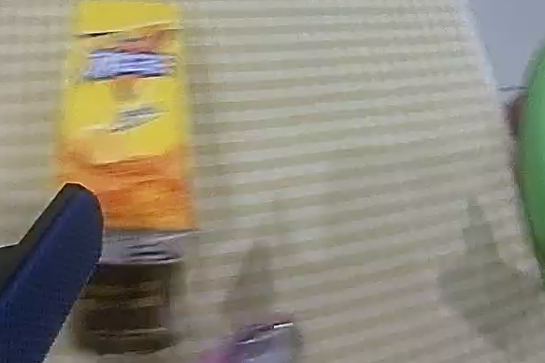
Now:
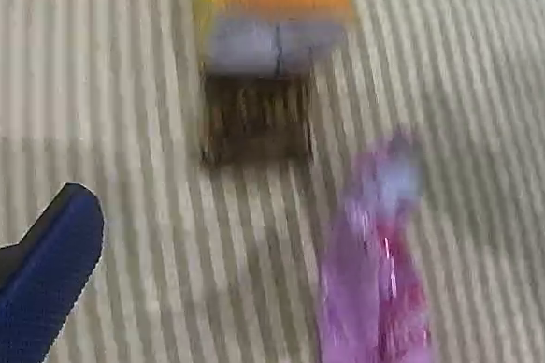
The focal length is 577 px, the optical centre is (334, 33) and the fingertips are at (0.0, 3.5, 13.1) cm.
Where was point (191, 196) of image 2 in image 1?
out of view
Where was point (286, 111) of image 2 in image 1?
[150, 296]
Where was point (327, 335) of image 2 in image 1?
out of view
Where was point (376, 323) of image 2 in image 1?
out of view
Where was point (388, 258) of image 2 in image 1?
out of view
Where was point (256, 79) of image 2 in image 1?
[122, 266]
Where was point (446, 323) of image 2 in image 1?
out of view
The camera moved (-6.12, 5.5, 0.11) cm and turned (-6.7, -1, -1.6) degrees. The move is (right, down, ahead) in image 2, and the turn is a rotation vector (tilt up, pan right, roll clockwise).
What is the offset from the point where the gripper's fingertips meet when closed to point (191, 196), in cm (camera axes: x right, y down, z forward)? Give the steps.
Match in image 1: out of view, so can't triangulate
Depth by eye ≈ 23.3 cm
Right of the camera ≈ -6.1 cm
Down from the camera ≈ 6.9 cm
From the fingertips = (right, down, depth) - fingertips = (-6.1, 6.9, 23.3) - (0.0, 3.5, 13.1) = (-6.1, 3.4, 10.2) cm
Between the fingers? no
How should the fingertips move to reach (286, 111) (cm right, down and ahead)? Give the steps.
Match in image 1: (150, 296)
Lens distortion: too large to triangulate
Depth by eye ≈ 24.5 cm
Right of the camera = (x - centre x) * depth / focal length = (286 - 334) * 24.5 / 577 = -2.0 cm
Down from the camera = (y - centre y) * depth / focal length = (111 - 33) * 24.5 / 577 = 3.3 cm
From the fingertips = (right, down, depth) - fingertips = (-2.0, 3.3, 24.5) - (0.0, 3.5, 13.1) = (-2.0, -0.2, 11.4) cm
Between the fingers? no
